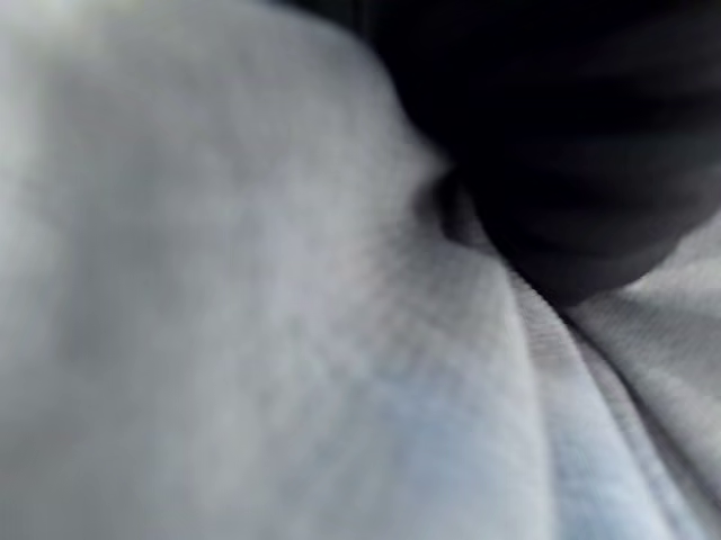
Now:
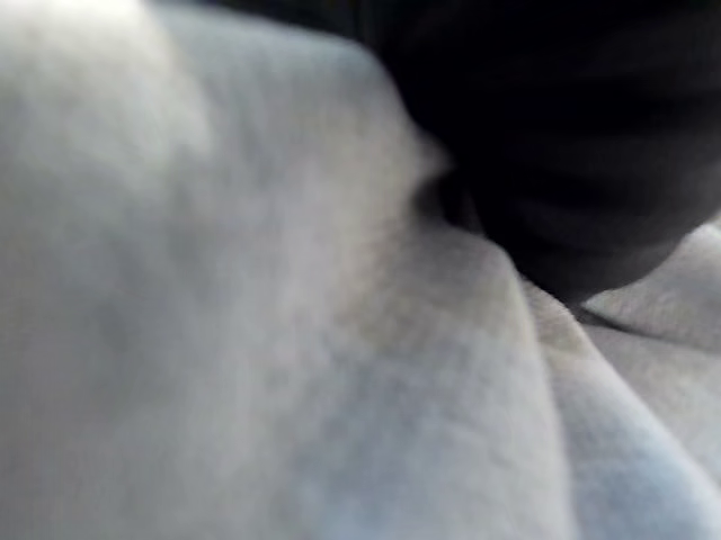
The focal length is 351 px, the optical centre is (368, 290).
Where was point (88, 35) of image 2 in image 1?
out of view
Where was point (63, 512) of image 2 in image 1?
out of view
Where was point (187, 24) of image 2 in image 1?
out of view
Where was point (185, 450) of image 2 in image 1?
out of view
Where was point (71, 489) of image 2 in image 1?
out of view
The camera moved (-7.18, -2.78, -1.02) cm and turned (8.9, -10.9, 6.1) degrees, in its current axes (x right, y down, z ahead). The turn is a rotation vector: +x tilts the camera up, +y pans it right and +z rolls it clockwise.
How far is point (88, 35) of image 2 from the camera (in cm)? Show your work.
Same point in image 1: out of view, so can't triangulate
Depth ≈ 4.8 cm
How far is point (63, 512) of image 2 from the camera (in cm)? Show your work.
Same point in image 1: out of view, so can't triangulate
Depth ≈ 4.5 cm
